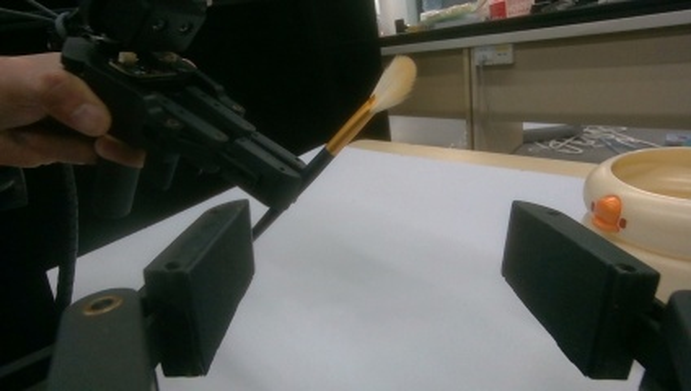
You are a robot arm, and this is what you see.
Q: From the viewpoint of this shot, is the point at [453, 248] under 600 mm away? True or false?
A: true
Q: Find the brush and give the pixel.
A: [351, 129]
